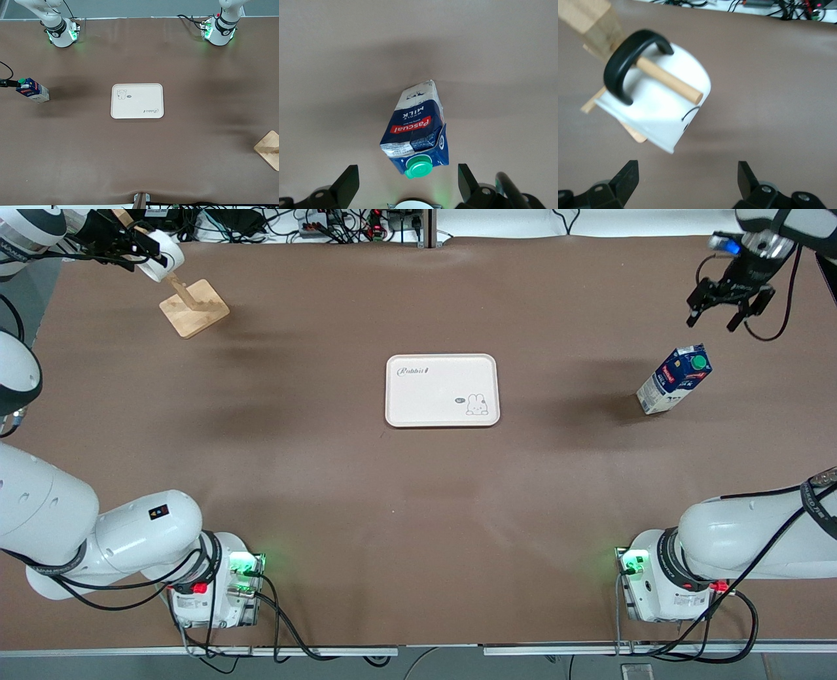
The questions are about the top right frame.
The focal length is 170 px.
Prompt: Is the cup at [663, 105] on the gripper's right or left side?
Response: Looks like left.

